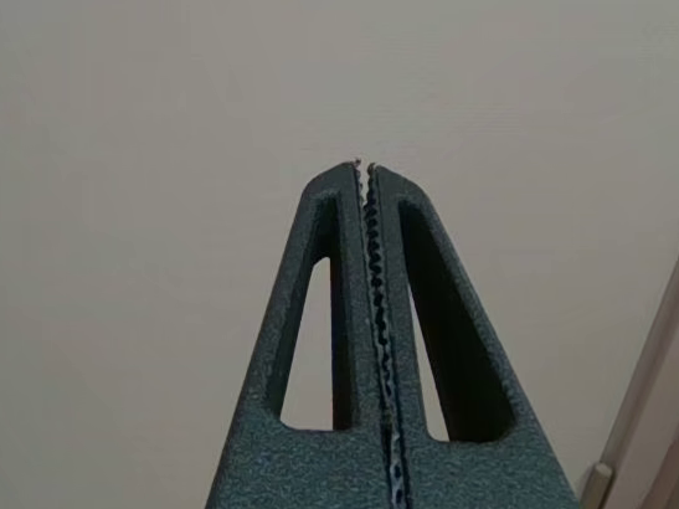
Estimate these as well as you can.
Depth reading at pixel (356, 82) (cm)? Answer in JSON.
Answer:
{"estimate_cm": 48.9}
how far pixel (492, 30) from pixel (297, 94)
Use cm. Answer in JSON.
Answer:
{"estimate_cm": 12.2}
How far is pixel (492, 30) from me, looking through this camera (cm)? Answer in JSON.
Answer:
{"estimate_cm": 47.2}
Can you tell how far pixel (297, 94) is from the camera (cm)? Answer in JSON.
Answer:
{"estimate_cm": 49.2}
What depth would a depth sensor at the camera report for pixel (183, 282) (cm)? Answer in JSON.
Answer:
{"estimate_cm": 55.9}
